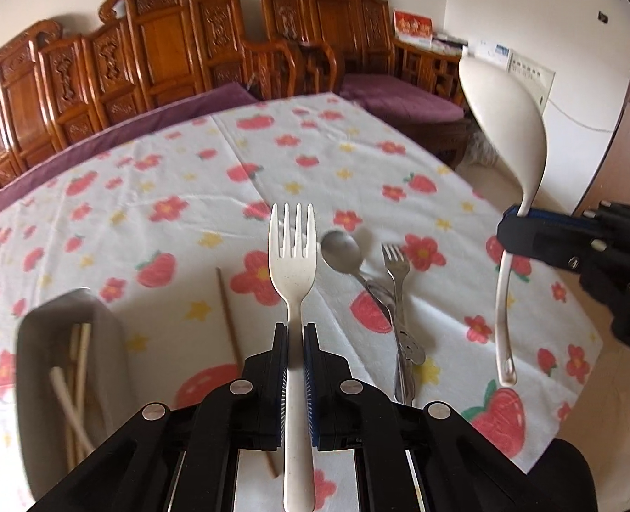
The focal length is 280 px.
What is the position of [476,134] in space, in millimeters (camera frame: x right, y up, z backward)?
(960, 712, -1351)

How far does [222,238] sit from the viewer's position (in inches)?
12.41

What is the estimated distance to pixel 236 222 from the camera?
0.332 metres

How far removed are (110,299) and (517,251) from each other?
0.354 meters

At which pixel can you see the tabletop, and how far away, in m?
(186,170), 0.409 m

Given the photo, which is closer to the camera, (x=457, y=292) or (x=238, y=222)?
(x=457, y=292)

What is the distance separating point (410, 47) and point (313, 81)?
727 mm

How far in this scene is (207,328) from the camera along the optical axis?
0.242 meters

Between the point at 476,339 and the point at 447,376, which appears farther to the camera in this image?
the point at 476,339

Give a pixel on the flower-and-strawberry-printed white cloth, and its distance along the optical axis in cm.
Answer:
[342,143], 47.2 cm

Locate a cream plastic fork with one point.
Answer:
(294, 271)

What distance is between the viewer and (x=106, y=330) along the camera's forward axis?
19.1cm

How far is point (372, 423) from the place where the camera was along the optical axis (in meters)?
0.063

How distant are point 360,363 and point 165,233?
27.1cm

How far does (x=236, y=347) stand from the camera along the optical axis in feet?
0.763

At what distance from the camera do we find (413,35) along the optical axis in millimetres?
1183

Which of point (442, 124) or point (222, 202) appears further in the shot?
point (442, 124)

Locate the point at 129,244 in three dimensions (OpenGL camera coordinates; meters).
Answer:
(-0.236, 0.016, -0.304)

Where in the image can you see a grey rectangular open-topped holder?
(66, 391)

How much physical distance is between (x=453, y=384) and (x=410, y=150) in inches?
15.88

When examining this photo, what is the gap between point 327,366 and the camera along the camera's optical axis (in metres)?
0.090
